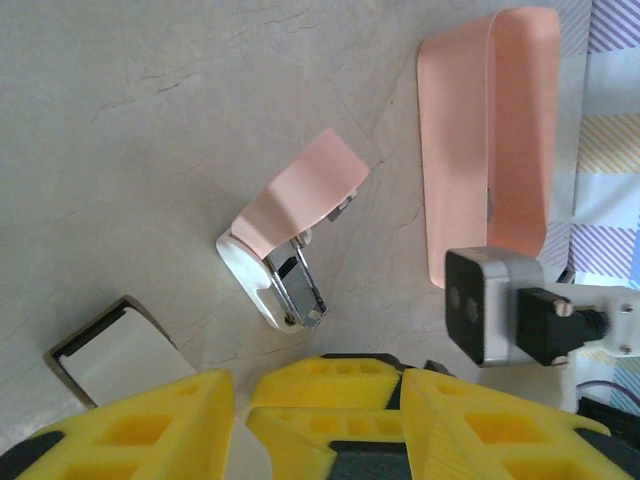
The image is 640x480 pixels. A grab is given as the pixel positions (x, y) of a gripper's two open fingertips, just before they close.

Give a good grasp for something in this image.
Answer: [[201, 171], [358, 287]]

